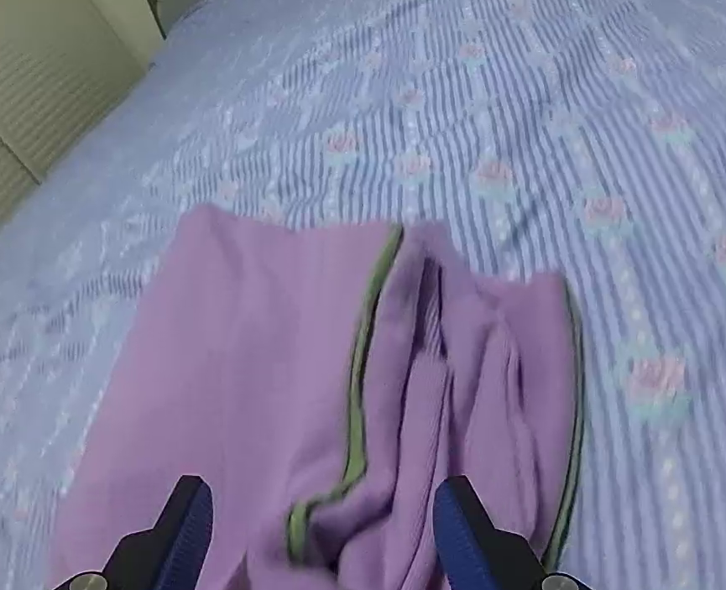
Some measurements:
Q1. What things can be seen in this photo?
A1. A purple garment or cloth with green trim, a blue striped floral sheet, and two gripper fingers.

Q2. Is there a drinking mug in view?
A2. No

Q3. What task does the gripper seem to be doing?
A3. Folding or handling cloth

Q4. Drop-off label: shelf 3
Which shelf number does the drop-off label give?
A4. Shelf 3

Q5. Can you tell how far the striped bedspread at [692, 123] is from the camera? A rough figure will do.
A5. 0.21 m

